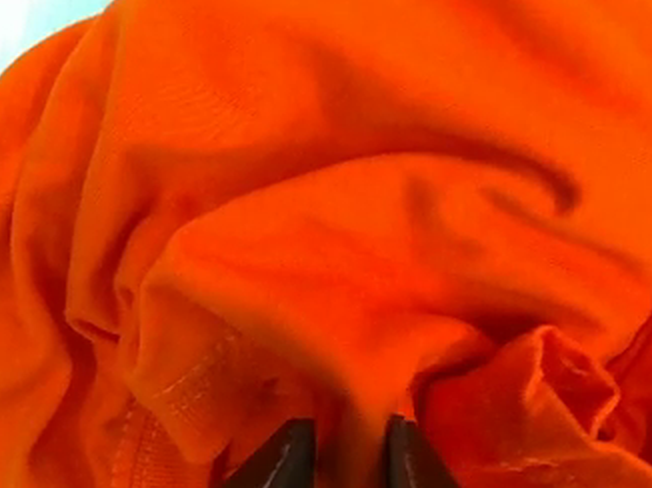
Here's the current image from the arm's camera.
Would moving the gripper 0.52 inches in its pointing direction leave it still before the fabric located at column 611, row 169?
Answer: Yes.
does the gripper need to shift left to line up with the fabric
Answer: No.
